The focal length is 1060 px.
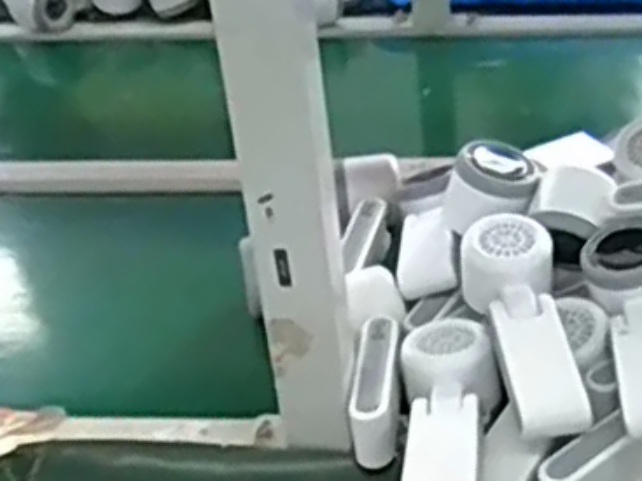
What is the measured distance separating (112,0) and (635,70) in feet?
2.431

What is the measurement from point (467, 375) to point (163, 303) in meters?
1.938

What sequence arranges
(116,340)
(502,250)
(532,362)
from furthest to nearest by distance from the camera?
(116,340) > (502,250) > (532,362)

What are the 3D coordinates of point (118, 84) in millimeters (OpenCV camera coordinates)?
(-346, -267, 1881)

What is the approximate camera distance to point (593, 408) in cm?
59.3

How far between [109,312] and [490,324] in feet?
6.532

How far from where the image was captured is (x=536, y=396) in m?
0.583

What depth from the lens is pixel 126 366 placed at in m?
2.579

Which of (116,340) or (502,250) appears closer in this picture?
(502,250)

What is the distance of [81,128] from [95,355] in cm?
80.1

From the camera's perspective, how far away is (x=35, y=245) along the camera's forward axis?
2.540 m

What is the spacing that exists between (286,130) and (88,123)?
145.8 centimetres

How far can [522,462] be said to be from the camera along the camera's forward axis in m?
0.577

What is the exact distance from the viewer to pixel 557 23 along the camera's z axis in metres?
1.187

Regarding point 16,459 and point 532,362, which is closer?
point 532,362

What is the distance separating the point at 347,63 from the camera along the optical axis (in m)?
1.280

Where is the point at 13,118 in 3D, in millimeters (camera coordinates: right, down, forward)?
(-547, -219, 1980)

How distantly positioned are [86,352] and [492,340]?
6.744 feet

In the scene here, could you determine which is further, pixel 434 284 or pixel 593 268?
pixel 434 284

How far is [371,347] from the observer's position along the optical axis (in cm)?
65.9

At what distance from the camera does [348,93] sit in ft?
4.162

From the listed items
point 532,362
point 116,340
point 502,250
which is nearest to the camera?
point 532,362

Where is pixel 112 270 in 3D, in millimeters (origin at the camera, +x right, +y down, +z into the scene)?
(-472, 69, 2502)
